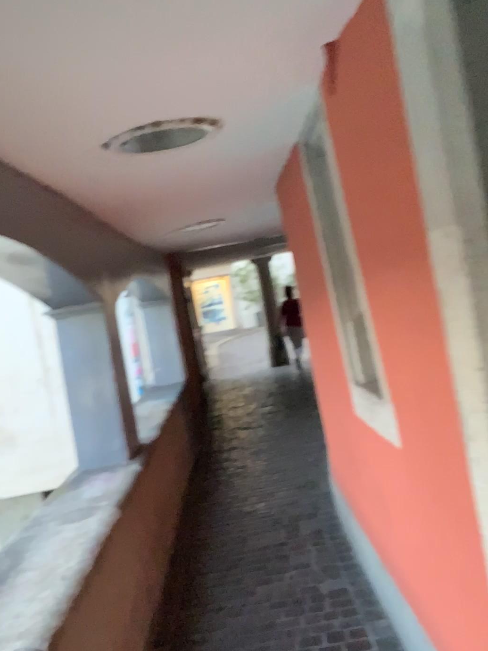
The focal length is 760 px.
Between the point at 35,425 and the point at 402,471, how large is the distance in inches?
91.4

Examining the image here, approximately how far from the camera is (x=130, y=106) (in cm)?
210

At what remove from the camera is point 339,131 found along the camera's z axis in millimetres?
1986

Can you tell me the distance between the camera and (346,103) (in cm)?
186

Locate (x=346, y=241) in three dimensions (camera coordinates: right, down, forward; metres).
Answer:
(0.38, -0.31, 2.83)

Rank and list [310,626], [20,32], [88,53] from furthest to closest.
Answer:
[310,626] > [88,53] > [20,32]

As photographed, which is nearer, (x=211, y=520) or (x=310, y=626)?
(x=310, y=626)

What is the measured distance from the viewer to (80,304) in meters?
4.02

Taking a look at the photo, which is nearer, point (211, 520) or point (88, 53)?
point (88, 53)

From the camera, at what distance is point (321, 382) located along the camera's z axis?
3506mm

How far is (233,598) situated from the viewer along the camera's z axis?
3.46 m

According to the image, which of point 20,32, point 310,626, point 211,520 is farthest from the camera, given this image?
point 211,520

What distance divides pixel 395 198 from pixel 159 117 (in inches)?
34.6

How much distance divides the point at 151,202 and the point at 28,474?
1.55 meters

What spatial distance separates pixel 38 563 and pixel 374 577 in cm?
127

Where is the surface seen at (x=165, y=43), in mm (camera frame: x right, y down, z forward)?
(-170, -617, 1670)

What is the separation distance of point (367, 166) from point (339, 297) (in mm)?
1461

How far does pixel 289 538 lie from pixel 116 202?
6.58 feet

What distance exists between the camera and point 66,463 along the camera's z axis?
4.10 m

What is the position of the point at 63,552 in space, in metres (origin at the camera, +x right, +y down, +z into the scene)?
(-0.62, 0.78, 2.64)

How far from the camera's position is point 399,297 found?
1962 millimetres

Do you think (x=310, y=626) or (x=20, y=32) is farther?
(x=310, y=626)

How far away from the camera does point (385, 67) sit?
1553mm
